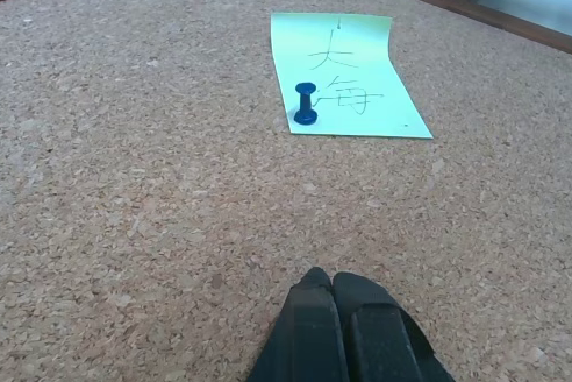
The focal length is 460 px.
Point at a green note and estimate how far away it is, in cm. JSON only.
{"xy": [336, 51], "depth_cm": 19.7}
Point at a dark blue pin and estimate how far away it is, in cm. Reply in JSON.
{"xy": [306, 115], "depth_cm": 15.7}
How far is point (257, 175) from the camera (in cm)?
13.7
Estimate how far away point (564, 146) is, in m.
0.17
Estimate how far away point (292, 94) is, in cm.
16.9
